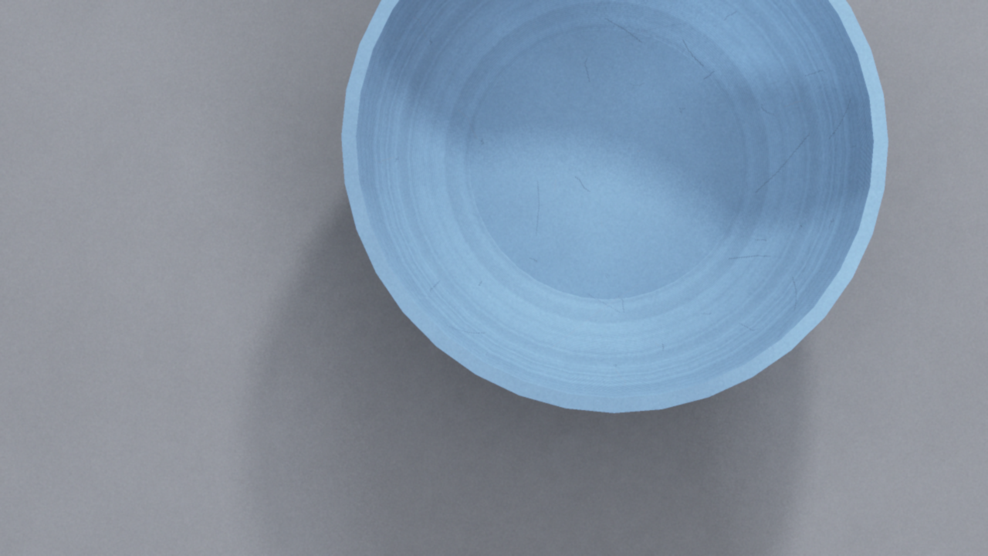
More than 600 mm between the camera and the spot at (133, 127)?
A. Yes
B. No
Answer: B
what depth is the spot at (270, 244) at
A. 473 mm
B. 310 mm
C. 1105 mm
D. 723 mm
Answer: A
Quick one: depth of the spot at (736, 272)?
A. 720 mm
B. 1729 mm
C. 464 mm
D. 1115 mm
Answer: C
